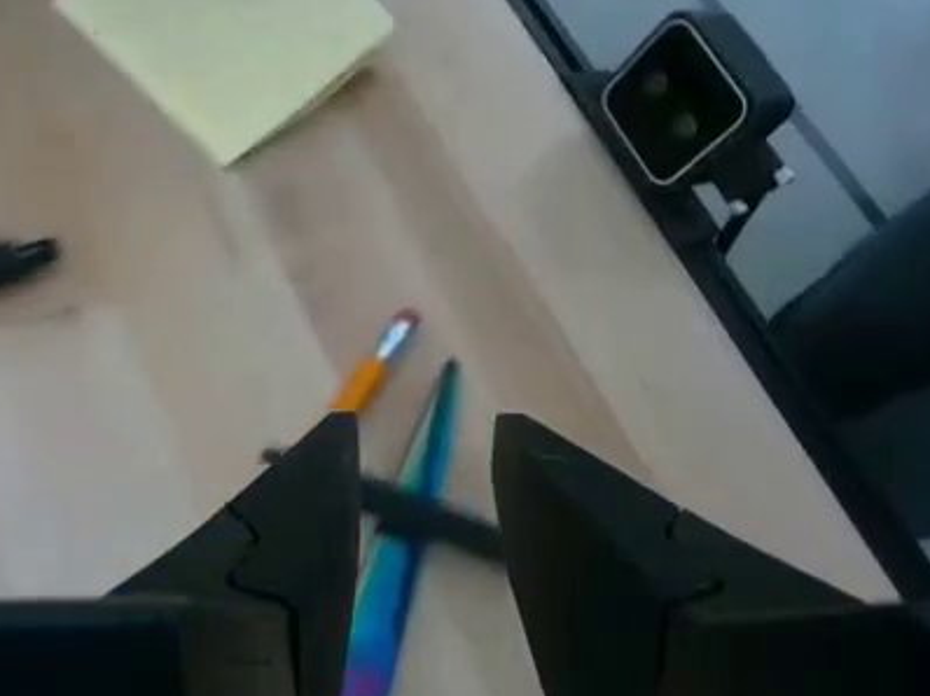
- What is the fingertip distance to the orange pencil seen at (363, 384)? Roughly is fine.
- 0.09 m.
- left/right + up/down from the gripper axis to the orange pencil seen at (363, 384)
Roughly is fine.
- 0.01 m left and 0.03 m down.
